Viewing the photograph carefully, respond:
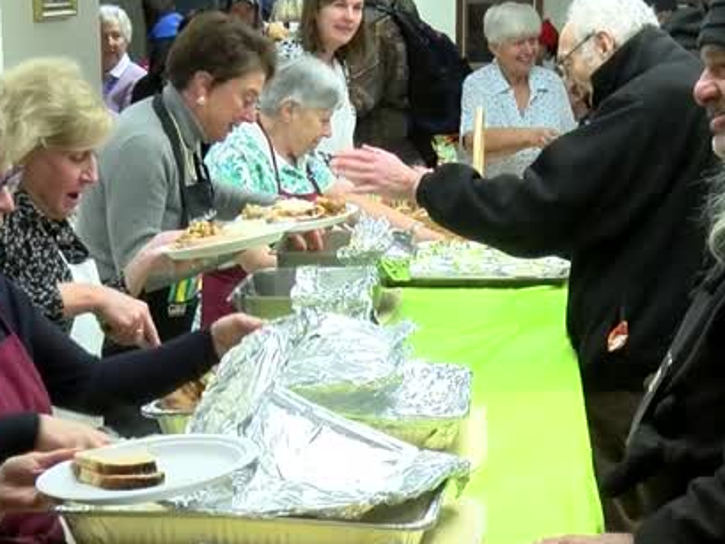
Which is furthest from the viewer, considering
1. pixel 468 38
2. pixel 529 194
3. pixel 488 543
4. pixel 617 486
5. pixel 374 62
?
pixel 468 38

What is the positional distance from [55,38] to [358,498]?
1.50m

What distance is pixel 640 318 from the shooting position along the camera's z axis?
2396 mm

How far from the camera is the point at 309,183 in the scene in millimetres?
3264

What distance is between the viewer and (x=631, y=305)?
2.41 meters

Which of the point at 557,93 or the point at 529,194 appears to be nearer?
the point at 529,194

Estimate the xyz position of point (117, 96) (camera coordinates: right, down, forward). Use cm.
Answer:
(-94, -67, 483)

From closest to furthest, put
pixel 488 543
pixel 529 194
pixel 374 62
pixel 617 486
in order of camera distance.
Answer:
pixel 488 543 → pixel 617 486 → pixel 529 194 → pixel 374 62

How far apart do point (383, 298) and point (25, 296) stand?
125 centimetres

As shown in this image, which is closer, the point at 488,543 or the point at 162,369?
the point at 488,543

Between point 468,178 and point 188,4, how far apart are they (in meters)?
7.72

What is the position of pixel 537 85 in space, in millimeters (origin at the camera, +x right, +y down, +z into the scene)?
(686, -727, 4907)

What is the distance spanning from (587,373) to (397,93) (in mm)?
2665

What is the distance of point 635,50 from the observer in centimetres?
252

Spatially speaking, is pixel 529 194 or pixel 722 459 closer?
pixel 722 459

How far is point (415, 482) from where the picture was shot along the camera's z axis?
1458 mm

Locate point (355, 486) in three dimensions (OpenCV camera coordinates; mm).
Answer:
(-8, 254, 1472)

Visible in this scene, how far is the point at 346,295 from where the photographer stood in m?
2.43

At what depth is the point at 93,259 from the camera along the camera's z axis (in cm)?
262

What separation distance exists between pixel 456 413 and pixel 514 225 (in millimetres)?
836

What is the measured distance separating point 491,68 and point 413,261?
1.87m

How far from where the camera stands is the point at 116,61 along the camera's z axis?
201 inches

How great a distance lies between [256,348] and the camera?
1.80m
